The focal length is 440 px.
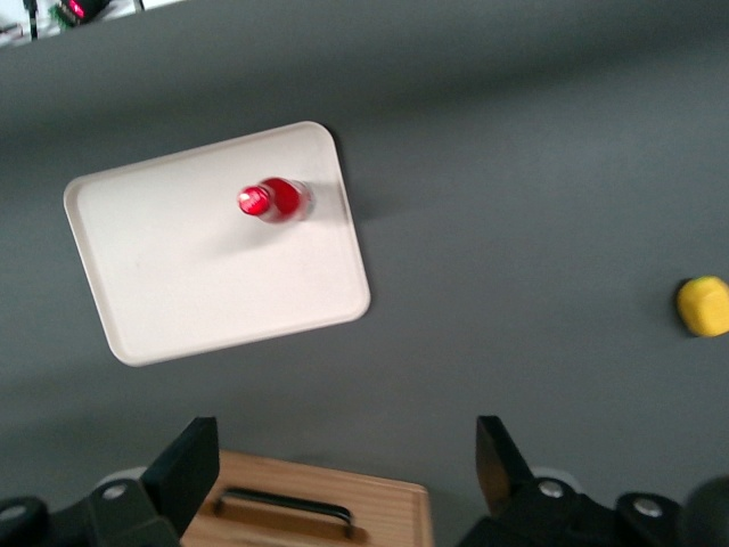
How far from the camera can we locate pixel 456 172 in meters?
0.57

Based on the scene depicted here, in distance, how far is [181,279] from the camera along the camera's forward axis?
603mm

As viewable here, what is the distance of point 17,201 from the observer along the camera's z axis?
0.59 meters

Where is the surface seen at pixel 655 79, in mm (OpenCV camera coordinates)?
(357, -243, 543)

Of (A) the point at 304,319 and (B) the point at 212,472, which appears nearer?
(B) the point at 212,472

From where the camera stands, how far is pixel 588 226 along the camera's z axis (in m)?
0.57

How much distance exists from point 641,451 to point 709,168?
39.9cm

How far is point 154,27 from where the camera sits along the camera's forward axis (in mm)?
552

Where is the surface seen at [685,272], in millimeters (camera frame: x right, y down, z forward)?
(420, -1, 579)

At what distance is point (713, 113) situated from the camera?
1.795 feet

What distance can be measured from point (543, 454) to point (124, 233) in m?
0.67

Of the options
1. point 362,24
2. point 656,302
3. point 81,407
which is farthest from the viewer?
point 81,407

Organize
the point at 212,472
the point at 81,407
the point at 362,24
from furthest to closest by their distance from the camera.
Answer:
the point at 81,407 → the point at 362,24 → the point at 212,472

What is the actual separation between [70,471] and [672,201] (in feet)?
3.08

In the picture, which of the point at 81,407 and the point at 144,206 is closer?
the point at 144,206

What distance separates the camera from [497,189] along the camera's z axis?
0.57 m

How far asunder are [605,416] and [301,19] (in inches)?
26.41

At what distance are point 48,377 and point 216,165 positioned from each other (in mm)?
402

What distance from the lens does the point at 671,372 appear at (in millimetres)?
602

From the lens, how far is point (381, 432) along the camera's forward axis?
2.067 feet

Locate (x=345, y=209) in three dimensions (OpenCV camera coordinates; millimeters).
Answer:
(-32, -85, 580)

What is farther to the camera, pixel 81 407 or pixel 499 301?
pixel 81 407

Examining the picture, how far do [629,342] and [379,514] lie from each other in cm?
40.6
